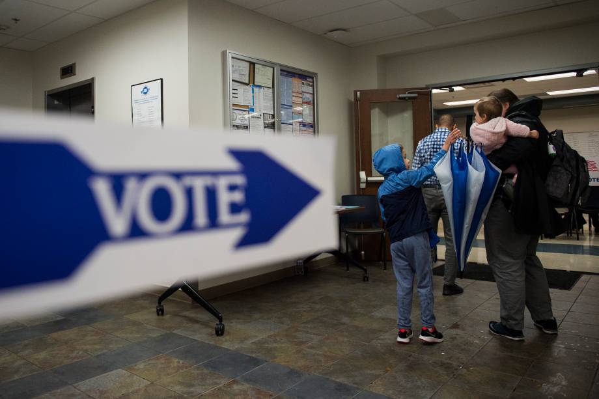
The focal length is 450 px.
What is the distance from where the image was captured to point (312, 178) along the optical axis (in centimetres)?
63

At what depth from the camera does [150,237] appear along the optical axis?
0.39 metres

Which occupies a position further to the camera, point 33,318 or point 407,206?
point 33,318

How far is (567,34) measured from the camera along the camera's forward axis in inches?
155

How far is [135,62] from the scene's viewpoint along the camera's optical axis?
3.33 m

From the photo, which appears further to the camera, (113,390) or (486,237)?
(486,237)

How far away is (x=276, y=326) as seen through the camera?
2.62 m

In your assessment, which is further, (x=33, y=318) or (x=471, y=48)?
(x=471, y=48)

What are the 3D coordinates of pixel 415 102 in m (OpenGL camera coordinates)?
(1.19, 0.99, -4.58)

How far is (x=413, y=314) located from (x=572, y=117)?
7666mm

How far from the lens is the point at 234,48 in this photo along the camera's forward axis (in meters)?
3.45

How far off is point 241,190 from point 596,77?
25.2 ft

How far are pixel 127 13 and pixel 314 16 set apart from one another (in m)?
1.51

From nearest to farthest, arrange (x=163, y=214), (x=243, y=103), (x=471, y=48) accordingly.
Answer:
(x=163, y=214) → (x=243, y=103) → (x=471, y=48)

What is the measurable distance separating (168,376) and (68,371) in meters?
0.48

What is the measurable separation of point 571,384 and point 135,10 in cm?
345

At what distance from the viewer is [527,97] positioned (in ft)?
7.29

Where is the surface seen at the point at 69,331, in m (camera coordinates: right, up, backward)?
(-1.34, -0.77, -2.61)

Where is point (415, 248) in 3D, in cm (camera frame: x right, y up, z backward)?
(56, -24, -216)

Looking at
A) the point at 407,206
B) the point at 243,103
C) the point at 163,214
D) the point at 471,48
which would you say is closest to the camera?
the point at 163,214

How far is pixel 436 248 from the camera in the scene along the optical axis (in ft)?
15.7

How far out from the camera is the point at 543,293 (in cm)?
232

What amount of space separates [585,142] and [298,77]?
6.79m
